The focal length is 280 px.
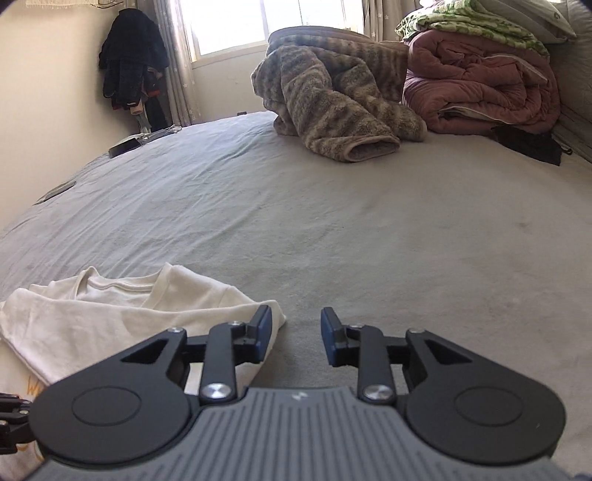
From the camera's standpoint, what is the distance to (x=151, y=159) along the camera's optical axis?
751 millimetres

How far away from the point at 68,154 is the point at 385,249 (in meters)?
2.222

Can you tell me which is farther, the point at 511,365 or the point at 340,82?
the point at 340,82

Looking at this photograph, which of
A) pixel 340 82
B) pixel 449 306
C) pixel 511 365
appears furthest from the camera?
pixel 340 82

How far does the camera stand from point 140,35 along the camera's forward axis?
4.809ft

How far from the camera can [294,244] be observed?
0.275 metres

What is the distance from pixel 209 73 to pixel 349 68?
6.483 ft

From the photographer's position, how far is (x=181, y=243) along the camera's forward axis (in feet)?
1.003

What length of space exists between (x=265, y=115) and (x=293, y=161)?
27.51 inches

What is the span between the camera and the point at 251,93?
2073mm

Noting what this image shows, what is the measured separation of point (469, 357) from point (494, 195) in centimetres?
34.3

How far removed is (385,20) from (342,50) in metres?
1.620

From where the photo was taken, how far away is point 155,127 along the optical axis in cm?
212.2

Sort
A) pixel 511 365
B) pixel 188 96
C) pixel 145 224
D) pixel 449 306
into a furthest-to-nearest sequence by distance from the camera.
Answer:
pixel 188 96
pixel 145 224
pixel 449 306
pixel 511 365

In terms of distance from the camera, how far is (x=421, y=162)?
1.374 ft

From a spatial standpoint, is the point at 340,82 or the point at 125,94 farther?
the point at 125,94

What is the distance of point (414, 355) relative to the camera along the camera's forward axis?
7.1cm

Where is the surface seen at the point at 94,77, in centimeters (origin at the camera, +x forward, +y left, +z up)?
(150.1, 170.2, 141.0)

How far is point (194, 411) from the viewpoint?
0.050 metres

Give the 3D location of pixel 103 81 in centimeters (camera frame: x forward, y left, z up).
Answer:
(160.7, 167.9, 142.0)

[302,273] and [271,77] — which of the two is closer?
[302,273]

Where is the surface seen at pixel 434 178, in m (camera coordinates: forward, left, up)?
(0.363, -0.202, 0.099)

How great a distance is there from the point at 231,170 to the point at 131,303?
1.128ft
